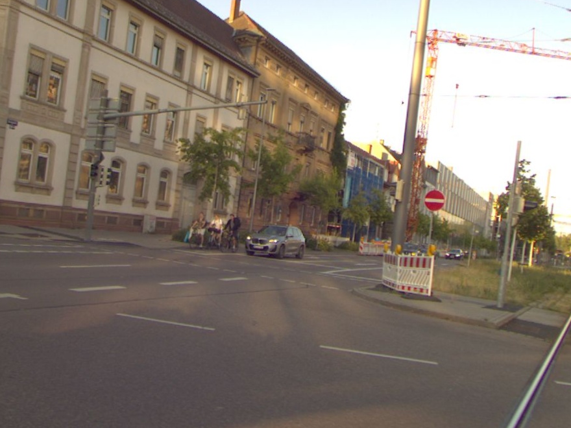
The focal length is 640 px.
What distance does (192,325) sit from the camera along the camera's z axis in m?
8.86

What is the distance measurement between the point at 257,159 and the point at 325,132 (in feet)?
70.5

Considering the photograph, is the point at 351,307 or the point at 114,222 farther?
the point at 114,222

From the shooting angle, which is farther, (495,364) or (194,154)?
(194,154)

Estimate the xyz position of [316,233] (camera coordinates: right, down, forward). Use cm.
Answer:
(253, 164, 5423)

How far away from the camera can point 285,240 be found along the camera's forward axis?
104ft

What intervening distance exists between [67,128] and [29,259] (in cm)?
1546

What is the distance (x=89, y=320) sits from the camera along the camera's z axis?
823 centimetres

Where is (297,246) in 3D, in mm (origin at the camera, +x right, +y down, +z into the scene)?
(562, 1592, 33010)

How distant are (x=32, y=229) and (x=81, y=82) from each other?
25.0 feet

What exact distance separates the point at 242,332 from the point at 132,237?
25.2 m

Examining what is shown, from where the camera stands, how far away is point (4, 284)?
1065 cm

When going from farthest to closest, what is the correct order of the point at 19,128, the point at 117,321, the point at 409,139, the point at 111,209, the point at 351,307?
the point at 111,209
the point at 19,128
the point at 409,139
the point at 351,307
the point at 117,321

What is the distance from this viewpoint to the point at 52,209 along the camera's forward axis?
2984cm

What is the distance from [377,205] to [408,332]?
204 feet

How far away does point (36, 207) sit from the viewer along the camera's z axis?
28798mm

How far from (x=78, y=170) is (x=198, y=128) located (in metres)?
11.9

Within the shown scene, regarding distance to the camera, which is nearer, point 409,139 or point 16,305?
point 16,305

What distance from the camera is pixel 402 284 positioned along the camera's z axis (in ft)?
58.1

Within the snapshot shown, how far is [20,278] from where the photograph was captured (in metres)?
11.8

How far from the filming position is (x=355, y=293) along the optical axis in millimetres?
16673

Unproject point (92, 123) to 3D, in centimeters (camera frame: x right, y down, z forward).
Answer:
(-834, -376, 2708)

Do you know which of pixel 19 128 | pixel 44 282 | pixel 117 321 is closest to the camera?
pixel 117 321
